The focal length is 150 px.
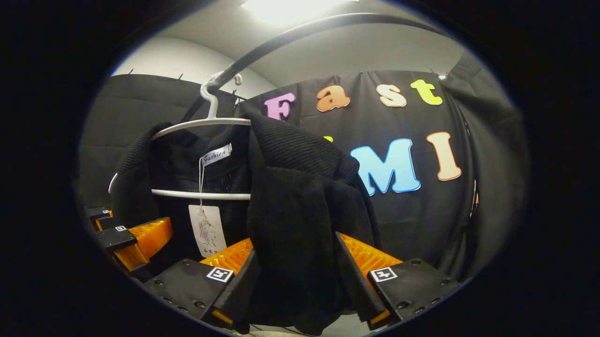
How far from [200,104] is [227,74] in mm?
115

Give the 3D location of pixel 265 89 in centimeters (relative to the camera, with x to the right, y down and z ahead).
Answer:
(-61.9, -162.4, 218.8)

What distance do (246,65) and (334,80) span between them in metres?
1.049

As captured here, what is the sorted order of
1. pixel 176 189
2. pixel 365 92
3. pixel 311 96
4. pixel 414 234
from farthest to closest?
1. pixel 311 96
2. pixel 365 92
3. pixel 414 234
4. pixel 176 189

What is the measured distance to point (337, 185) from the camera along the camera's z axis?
0.449 feet

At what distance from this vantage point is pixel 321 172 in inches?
5.32

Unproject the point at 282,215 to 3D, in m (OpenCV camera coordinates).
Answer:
(-0.014, 0.040, 0.116)

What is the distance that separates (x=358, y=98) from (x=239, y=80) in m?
0.887

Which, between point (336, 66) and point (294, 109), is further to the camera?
point (336, 66)

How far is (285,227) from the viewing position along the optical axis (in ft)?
0.375

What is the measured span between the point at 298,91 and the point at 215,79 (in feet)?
3.426

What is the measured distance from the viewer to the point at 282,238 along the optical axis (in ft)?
0.367

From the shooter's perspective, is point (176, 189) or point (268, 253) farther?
point (176, 189)

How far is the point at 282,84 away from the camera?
2.349 metres

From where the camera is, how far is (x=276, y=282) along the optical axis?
10.7 cm

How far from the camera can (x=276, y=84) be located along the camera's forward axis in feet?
7.709

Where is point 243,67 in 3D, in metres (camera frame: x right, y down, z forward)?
(-0.069, -0.145, 0.131)

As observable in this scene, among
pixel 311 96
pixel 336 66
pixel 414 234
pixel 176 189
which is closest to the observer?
pixel 176 189

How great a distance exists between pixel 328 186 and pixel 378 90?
99.7 cm

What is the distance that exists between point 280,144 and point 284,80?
2798 mm

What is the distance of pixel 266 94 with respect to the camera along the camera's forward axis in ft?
3.676

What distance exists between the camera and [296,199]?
0.396 ft
